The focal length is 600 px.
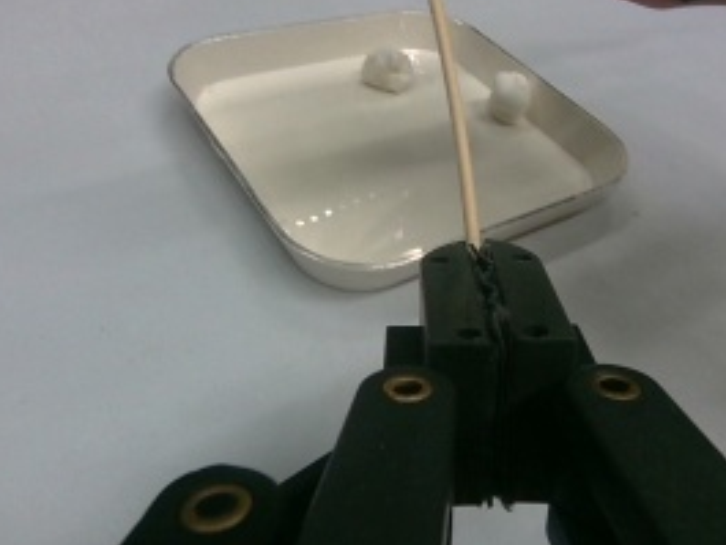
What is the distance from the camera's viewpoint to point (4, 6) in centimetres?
30.4

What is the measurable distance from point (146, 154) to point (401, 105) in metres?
0.111

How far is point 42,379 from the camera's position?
168mm

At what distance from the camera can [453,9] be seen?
13.92 inches

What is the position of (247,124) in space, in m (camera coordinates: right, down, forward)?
(-0.047, -0.061, 0.252)

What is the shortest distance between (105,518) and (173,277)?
7.6cm

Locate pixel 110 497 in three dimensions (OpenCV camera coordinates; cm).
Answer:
(-6.0, 5.4, 14.8)

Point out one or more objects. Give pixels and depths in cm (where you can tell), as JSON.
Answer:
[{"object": "white square tray", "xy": [360, 151], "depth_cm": 24.6}, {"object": "thin wooden skewer", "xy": [450, 97]}]

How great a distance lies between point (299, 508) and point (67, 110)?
0.238 m

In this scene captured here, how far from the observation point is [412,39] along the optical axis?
30.7 cm

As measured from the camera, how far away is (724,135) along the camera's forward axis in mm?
286

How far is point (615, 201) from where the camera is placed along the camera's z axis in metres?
0.241

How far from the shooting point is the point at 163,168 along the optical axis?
0.762 feet

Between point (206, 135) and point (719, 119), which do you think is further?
point (719, 119)

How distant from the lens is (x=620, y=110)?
0.955 ft

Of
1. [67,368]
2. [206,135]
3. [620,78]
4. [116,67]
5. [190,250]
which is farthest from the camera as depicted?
[620,78]

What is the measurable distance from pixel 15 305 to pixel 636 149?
25.5cm

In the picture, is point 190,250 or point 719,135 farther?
point 719,135
